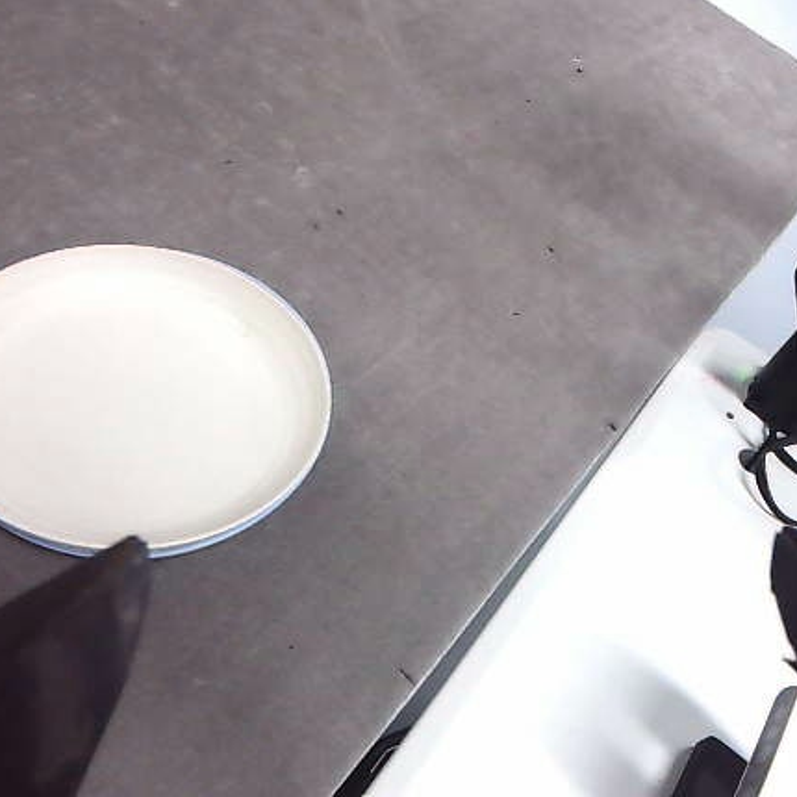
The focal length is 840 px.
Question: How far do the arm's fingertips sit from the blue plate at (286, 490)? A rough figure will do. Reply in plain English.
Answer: The gap is 14 inches.

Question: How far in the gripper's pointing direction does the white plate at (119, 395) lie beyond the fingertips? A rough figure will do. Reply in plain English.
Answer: Approx. 13 inches.

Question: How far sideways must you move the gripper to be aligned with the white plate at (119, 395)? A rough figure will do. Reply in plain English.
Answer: From here, 8 inches left.

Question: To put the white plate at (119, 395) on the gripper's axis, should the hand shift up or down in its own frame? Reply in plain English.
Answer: You'd move down.

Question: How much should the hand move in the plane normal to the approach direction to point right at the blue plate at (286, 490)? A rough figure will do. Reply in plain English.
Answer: It's 4 inches left and 6 inches down in the gripper's frame.

